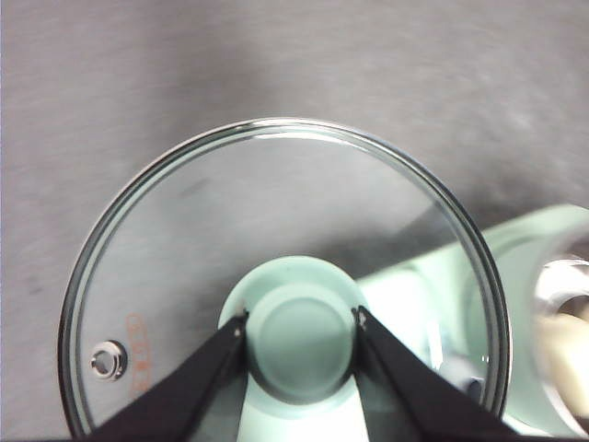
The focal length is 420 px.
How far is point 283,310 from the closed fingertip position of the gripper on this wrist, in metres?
0.02

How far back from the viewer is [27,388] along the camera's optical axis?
13.34 inches

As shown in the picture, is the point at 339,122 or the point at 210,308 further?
the point at 339,122

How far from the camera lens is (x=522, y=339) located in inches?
10.34

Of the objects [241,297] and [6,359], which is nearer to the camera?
[241,297]

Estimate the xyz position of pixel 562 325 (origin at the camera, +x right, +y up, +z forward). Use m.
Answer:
(0.174, -0.069, 0.280)

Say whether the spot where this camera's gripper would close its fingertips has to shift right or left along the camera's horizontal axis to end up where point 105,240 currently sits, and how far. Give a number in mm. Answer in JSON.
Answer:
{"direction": "left", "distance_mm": 69}

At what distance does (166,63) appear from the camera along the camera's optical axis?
1.357ft

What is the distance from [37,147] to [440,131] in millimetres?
388

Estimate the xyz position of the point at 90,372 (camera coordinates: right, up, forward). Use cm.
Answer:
(-7.3, -5.2, 14.5)

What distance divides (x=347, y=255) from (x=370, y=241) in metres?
0.03

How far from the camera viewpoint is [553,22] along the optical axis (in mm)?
480

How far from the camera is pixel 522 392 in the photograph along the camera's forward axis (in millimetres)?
274

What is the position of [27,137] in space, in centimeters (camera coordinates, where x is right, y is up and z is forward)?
(-25.0, 7.6, 38.2)

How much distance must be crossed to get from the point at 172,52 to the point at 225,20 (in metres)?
0.06

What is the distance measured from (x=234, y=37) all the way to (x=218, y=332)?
39.3cm

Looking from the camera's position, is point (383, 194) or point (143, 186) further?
point (383, 194)

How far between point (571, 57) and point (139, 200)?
0.52 m

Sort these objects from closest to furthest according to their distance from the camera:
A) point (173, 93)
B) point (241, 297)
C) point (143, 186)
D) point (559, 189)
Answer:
point (241, 297), point (143, 186), point (173, 93), point (559, 189)

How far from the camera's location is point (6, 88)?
389 mm

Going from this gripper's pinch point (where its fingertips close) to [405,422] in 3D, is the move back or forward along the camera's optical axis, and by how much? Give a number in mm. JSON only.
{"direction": "back", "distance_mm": 48}

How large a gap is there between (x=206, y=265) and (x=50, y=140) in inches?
7.24

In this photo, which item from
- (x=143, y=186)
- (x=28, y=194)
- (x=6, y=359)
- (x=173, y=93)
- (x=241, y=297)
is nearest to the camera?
(x=241, y=297)

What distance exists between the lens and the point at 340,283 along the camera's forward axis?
0.385ft

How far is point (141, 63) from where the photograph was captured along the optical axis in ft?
1.35

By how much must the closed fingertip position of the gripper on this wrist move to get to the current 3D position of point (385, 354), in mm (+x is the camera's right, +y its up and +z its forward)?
(17, 1, -32)

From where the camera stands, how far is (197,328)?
14.32 inches
